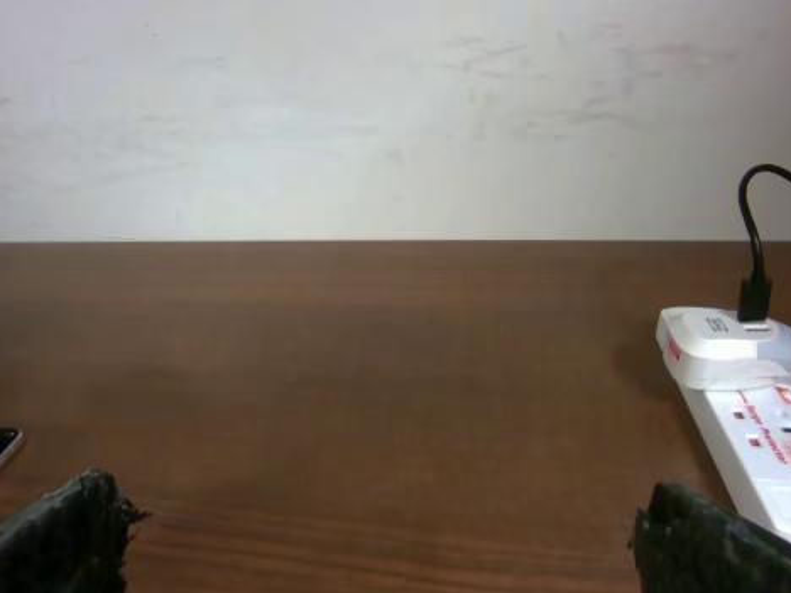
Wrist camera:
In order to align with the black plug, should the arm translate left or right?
Right.
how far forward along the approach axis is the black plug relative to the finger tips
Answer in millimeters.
233 millimeters.
